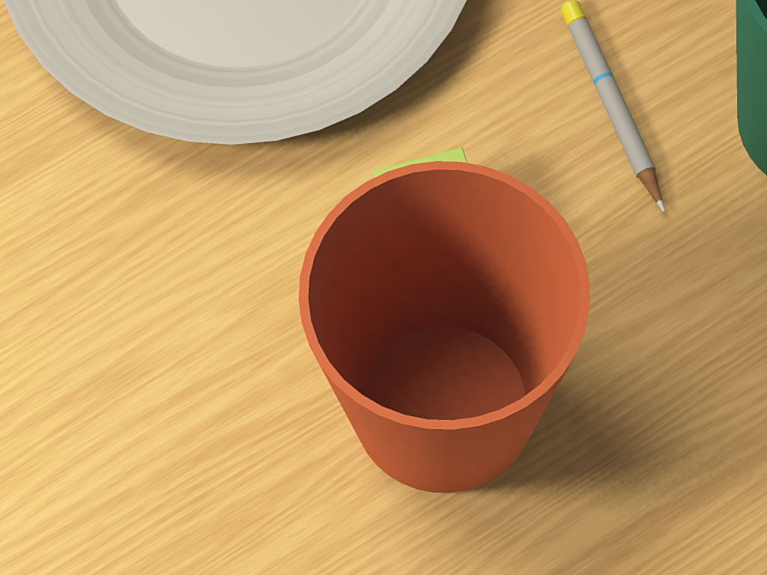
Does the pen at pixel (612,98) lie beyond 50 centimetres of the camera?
Yes
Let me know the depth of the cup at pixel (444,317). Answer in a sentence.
The cup at pixel (444,317) sits about 85.1 centimetres away.
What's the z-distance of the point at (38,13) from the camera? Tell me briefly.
89.6 centimetres.
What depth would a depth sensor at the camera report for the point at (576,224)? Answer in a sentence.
The point at (576,224) sits about 87.5 centimetres away.
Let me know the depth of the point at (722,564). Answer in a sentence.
The camera is 82.4 centimetres from the point at (722,564).
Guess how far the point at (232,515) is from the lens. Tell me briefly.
Maybe 83.5 centimetres.
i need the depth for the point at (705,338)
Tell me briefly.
About 85.7 centimetres from the camera.
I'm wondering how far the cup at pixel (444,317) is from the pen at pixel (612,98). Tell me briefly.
Just about 10.8 centimetres.
